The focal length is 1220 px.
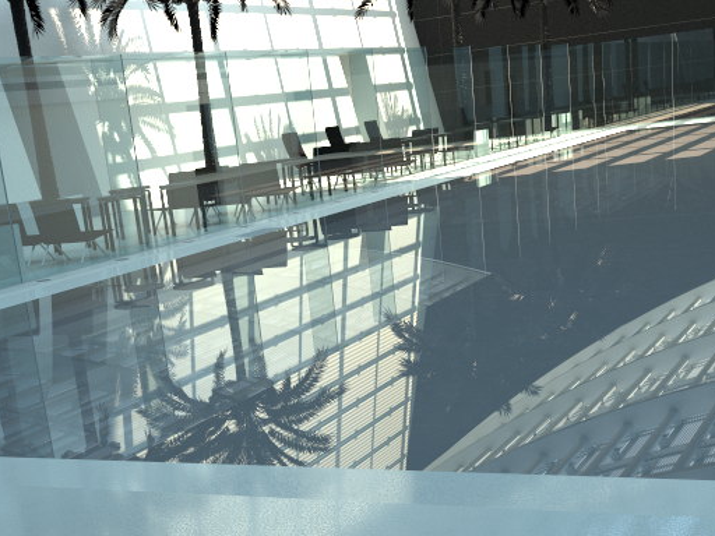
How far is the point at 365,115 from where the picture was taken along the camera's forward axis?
966 inches

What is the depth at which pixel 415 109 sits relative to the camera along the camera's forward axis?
26.9 meters

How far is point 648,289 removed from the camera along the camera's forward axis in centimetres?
999

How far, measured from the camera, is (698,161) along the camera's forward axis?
76.1 ft

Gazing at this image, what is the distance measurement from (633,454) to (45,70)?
11.9 meters

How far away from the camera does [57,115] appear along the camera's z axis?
52.3ft

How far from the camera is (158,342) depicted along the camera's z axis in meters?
9.98

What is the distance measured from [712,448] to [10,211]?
441 inches

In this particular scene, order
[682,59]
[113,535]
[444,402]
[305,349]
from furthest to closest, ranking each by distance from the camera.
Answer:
[682,59] → [305,349] → [444,402] → [113,535]

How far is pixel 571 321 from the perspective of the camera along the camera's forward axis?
353 inches

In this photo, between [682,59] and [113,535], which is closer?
[113,535]

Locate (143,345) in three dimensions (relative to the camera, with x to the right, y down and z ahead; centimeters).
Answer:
(-175, 62, 992)

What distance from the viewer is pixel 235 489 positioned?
558cm

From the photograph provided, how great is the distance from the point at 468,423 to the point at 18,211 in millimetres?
10022

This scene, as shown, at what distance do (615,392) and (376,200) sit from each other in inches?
630

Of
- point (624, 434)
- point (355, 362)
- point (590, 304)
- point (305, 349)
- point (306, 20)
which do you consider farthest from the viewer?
point (306, 20)

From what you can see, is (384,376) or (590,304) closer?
(384,376)

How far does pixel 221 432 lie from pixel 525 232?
28.6 ft

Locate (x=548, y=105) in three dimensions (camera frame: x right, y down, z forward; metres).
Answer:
(5.30, -4.42, 35.78)

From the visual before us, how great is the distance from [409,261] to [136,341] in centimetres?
409

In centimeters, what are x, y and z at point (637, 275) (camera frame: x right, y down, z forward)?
(240, 9, 1076)

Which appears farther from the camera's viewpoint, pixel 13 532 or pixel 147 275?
pixel 147 275

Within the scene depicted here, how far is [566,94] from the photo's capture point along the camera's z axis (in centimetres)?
3750
